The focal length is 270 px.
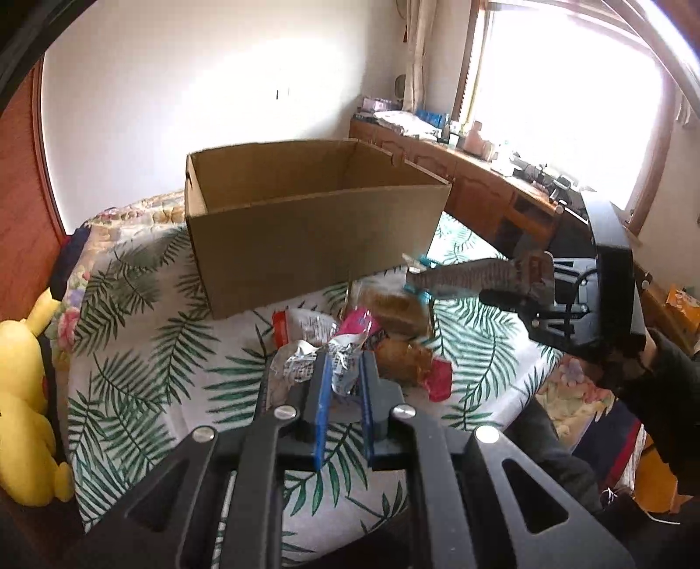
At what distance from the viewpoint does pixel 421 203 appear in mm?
304

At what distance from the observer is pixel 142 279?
0.932ft

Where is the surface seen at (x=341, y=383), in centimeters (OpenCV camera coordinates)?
(-0.3, 4.5, 12.6)

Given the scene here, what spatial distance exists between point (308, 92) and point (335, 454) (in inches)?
89.89

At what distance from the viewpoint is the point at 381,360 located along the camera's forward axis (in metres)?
0.222

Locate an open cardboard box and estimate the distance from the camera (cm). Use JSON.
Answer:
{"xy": [314, 219], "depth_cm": 24.1}

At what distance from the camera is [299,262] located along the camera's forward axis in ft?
0.881

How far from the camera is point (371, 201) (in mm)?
261

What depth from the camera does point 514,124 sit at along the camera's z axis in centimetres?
132.8

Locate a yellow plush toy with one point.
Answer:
[23,403]

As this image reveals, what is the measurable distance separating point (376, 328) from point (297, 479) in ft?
0.510

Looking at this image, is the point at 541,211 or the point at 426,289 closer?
the point at 426,289

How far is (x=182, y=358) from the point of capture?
0.218 m

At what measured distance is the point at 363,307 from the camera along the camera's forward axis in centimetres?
27.3

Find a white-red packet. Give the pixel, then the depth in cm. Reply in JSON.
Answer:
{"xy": [301, 328], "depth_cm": 24.4}

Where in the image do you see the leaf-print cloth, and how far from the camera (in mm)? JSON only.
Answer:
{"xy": [144, 350], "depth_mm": 213}

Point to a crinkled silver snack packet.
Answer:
(306, 366)

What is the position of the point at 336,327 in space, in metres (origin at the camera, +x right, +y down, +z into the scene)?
(-0.010, 0.035, 0.252)

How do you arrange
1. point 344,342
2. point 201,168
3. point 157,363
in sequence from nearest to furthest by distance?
1. point 344,342
2. point 157,363
3. point 201,168

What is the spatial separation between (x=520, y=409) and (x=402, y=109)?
2253 mm

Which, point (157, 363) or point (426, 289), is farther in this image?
point (426, 289)

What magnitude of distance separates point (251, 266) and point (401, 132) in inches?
69.76
